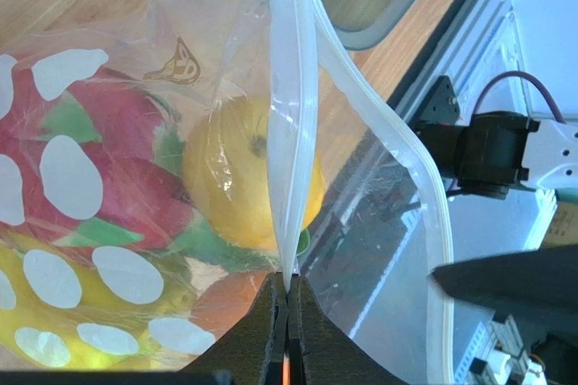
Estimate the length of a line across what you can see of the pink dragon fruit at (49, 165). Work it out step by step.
Real span ≈ 6.0 cm
Endpoints: (40, 240), (60, 90)
Span in pixels = √((60 − 40)² + (240 − 90)²) = 151 px
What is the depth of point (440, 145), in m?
0.535
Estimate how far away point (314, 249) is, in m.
0.493
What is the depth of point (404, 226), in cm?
60.0
